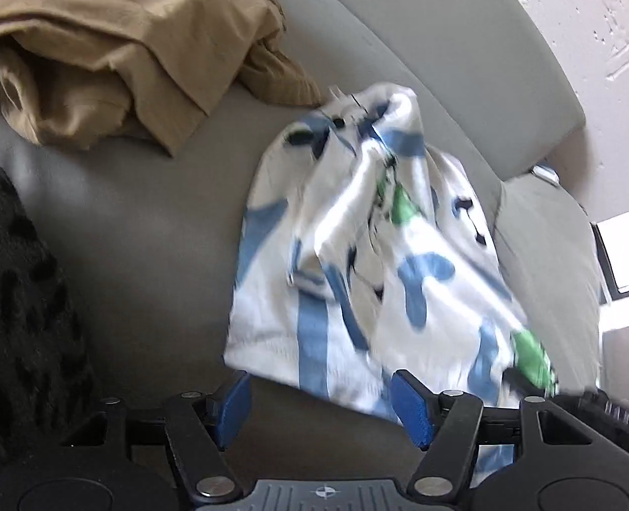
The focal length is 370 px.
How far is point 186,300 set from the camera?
162 mm

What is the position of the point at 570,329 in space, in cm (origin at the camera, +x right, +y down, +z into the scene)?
(38.1, 10.2, 45.1)

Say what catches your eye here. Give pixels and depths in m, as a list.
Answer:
- crumpled tan garment (87, 67): 0.112 m

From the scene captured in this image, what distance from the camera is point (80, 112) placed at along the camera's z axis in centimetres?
12.1

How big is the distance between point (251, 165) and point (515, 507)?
0.210m

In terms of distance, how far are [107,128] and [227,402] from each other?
4.77 inches

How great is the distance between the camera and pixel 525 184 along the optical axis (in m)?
0.614

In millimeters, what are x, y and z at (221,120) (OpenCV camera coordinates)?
(-59, -86, 221)

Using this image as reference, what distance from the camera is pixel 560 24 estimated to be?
1.677ft

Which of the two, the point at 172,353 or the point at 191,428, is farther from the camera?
the point at 172,353

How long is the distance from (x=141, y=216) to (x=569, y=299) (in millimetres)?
586

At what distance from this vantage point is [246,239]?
0.189 meters

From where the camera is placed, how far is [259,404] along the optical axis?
174mm

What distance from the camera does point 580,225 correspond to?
2.033 feet

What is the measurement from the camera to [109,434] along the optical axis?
66 mm

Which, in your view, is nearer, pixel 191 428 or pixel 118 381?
pixel 191 428

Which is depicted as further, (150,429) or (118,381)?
(118,381)

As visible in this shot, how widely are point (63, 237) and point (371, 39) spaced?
1.601 feet
